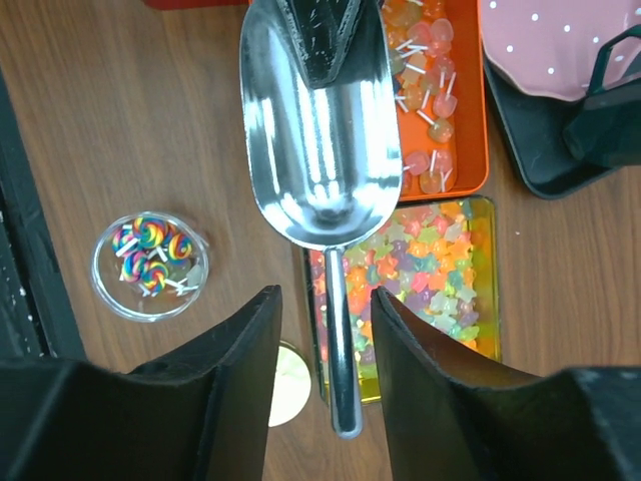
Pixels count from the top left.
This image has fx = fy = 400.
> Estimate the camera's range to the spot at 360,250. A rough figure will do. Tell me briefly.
About 14 inches from the camera.
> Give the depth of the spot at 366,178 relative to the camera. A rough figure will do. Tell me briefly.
Roughly 6 inches from the viewpoint.
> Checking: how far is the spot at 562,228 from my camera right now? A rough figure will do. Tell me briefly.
About 16 inches from the camera.
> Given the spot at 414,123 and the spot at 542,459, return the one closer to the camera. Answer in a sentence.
The spot at 542,459 is closest.
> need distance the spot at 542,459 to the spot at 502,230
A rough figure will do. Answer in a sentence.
It comes to 16 inches.
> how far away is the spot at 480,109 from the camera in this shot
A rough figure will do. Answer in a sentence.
It's 13 inches away.
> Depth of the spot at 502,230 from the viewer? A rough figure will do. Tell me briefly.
Roughly 16 inches from the viewpoint.
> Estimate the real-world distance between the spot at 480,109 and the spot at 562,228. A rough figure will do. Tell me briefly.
7 inches or so.
